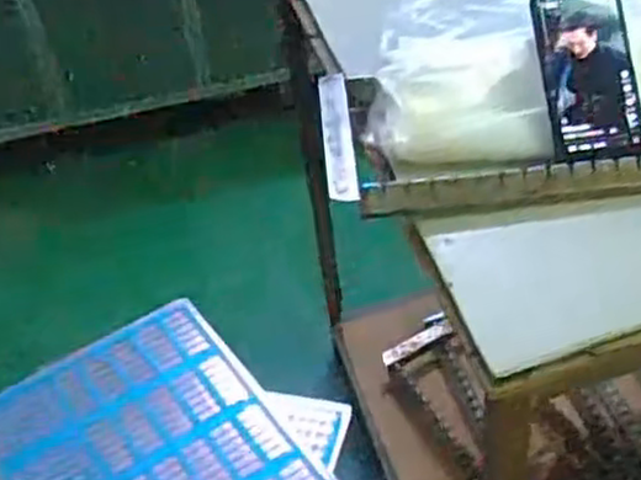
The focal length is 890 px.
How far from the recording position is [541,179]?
0.707 metres

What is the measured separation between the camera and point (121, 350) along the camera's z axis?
945 mm

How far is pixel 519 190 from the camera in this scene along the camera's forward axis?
708 mm

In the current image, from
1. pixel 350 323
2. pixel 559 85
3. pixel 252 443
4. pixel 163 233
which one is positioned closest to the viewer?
pixel 559 85

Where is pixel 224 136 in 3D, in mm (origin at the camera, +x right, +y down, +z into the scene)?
(-172, -193, 1701)

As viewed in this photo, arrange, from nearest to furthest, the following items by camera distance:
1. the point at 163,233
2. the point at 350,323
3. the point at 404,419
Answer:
1. the point at 404,419
2. the point at 350,323
3. the point at 163,233

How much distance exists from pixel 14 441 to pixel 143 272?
36.12 inches

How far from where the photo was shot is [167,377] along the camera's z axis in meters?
0.929

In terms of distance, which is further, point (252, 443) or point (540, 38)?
point (252, 443)

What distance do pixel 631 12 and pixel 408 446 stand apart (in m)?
0.772

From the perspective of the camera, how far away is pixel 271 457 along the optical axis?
87.3 cm

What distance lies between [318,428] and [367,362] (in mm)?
560

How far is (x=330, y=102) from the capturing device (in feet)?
2.627

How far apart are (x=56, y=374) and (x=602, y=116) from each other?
58.3 cm

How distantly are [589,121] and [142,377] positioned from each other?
1.656 ft

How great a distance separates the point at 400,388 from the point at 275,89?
589 mm

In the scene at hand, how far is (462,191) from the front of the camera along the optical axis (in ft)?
2.322

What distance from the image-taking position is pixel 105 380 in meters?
0.921

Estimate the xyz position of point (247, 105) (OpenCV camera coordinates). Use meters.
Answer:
(-0.129, -0.246, 1.666)

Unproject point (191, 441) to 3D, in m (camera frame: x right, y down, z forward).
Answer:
(-0.121, 0.194, 0.887)

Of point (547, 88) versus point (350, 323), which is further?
point (350, 323)

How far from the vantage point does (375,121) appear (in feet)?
2.632
